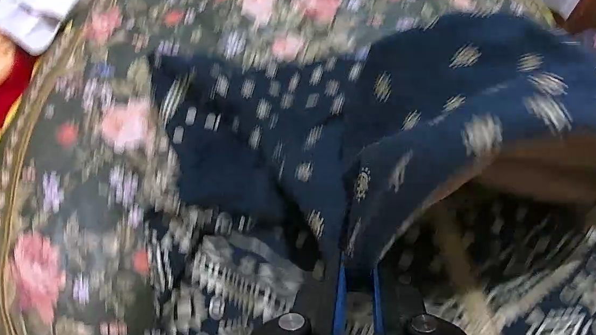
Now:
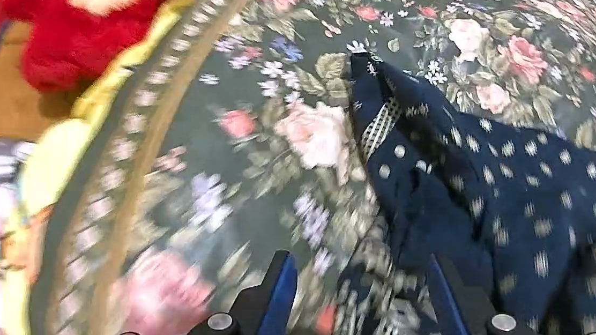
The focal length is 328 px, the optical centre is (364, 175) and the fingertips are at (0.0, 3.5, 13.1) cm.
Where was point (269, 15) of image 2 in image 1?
[92, 50]
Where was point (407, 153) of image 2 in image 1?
[198, 115]
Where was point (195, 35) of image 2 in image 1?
[41, 85]
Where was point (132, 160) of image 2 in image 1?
[8, 184]
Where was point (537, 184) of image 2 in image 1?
[314, 106]
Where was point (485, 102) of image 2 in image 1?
[281, 53]
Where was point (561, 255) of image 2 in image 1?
[329, 160]
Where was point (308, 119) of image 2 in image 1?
[118, 116]
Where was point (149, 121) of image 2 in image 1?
[16, 155]
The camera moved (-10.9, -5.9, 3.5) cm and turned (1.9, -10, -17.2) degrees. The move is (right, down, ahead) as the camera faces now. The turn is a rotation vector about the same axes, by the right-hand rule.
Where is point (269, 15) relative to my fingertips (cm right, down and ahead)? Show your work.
In image 1: (92, 50)
Lens distortion: too large to triangulate
Depth by eye ≈ 25.1 cm
Right of the camera ≈ -8.2 cm
Down from the camera ≈ -13.8 cm
From the fingertips = (right, down, depth) - fingertips = (-8.2, -13.8, 25.1) - (0.0, 3.5, 13.1) = (-8.2, -17.3, 12.0) cm
Would closing now pinch that exact spot? no
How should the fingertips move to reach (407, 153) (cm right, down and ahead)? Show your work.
In image 1: (198, 115)
Lens distortion: too large to triangulate
Depth by eye ≈ 23.4 cm
Right of the camera = (x - centre x) · depth / focal length = (407 - 364) · 23.4 / 328 = 3.1 cm
Down from the camera = (y - centre y) · depth / focal length = (153 - 175) · 23.4 / 328 = -1.6 cm
From the fingertips = (right, down, depth) - fingertips = (3.1, -1.6, 23.4) - (0.0, 3.5, 13.1) = (3.1, -5.1, 10.3) cm
Would closing now pinch that exact spot? no
